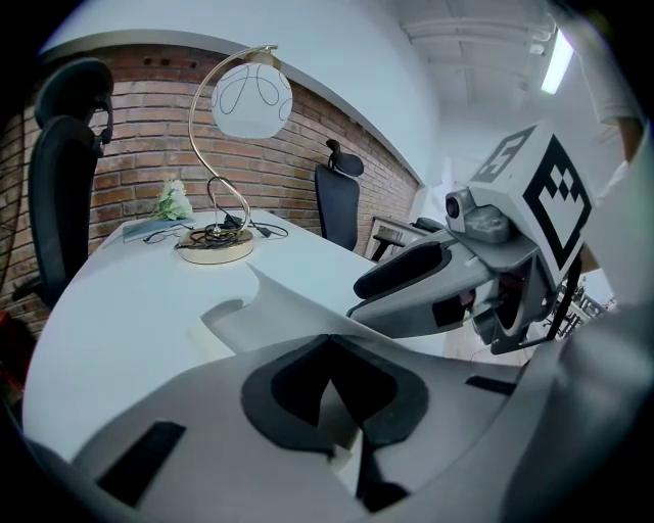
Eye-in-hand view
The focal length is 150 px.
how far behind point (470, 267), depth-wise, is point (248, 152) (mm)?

496

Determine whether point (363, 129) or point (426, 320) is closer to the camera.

point (426, 320)

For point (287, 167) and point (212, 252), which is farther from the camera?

point (287, 167)

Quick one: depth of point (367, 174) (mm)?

1218

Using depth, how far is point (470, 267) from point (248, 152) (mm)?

816

